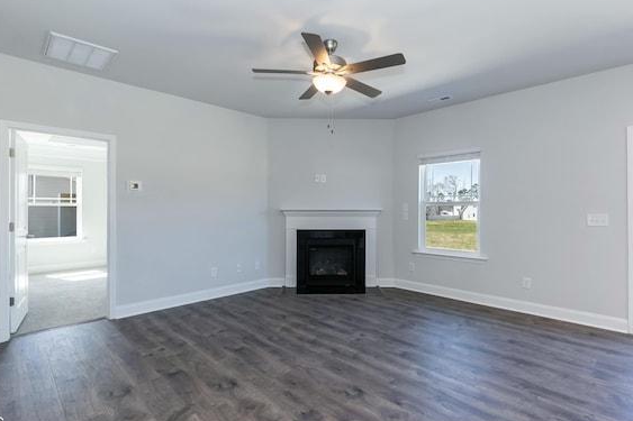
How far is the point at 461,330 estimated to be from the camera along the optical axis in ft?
11.2

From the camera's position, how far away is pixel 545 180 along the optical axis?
384 cm

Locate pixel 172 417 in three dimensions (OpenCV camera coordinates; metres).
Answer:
(-0.87, 1.26, 2.11)

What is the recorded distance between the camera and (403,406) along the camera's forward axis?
2157 mm

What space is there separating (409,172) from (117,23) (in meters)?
4.00

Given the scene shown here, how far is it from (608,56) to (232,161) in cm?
449

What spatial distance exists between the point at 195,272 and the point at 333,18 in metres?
3.57

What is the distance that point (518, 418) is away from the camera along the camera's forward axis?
202cm

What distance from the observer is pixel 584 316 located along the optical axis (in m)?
3.57

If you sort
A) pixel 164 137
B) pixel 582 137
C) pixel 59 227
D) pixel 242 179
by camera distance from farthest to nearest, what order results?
pixel 59 227
pixel 242 179
pixel 164 137
pixel 582 137

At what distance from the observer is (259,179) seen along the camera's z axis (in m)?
5.34

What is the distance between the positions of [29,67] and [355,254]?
14.3 feet

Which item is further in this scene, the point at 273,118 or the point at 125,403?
the point at 273,118

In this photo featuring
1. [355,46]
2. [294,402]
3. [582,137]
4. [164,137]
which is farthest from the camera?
[164,137]

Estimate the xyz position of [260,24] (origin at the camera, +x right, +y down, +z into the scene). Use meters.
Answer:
(-0.43, -1.44, 2.60)

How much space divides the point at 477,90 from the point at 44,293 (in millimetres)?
6563

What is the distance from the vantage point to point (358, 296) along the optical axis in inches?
188

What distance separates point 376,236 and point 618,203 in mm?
2949

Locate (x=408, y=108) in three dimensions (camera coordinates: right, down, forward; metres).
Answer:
(1.32, -1.46, 4.74)

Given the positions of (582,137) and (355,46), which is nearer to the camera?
(355,46)

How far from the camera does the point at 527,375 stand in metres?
2.50

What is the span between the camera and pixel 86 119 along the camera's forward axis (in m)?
3.73

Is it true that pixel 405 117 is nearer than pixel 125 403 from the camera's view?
No
